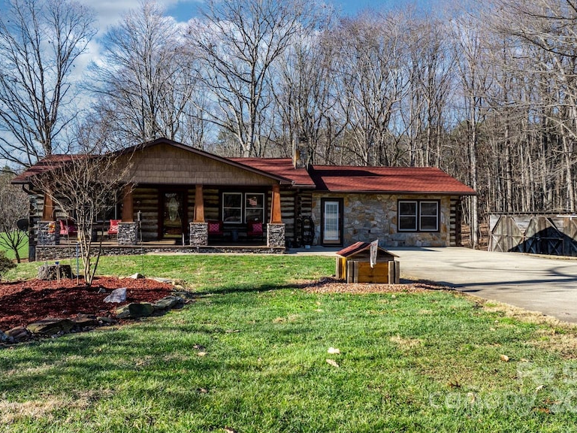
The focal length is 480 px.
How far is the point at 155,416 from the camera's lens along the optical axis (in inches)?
128

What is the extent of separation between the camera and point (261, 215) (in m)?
20.1

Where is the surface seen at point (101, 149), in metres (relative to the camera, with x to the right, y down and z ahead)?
(-5.00, -1.80, 12.51)

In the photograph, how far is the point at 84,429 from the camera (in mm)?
3020

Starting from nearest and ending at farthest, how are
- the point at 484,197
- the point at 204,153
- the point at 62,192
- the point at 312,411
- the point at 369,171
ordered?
the point at 312,411 < the point at 62,192 < the point at 204,153 < the point at 369,171 < the point at 484,197

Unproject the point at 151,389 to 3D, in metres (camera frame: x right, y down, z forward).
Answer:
(-1.07, 1.35, 3.68)

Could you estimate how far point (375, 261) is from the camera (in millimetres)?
9441

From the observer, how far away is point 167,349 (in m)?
4.78

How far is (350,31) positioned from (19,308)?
30.2 metres

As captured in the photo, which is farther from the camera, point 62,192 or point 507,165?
point 507,165

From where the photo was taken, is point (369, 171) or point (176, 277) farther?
point (369, 171)

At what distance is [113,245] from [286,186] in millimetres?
7018

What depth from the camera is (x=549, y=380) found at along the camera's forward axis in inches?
163

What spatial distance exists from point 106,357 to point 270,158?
1953 cm

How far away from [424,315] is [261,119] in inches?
1178

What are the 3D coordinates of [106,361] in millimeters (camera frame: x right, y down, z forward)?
(-1692, 1350, 4336)

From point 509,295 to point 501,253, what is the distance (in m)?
11.6

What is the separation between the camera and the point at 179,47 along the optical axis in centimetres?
3164

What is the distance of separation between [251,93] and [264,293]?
25.0 meters

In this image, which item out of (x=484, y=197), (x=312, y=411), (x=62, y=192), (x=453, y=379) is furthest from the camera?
(x=484, y=197)

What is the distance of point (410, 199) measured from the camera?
70.3 feet

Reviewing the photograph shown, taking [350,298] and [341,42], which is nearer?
[350,298]

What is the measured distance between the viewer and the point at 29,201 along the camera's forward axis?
18659 mm
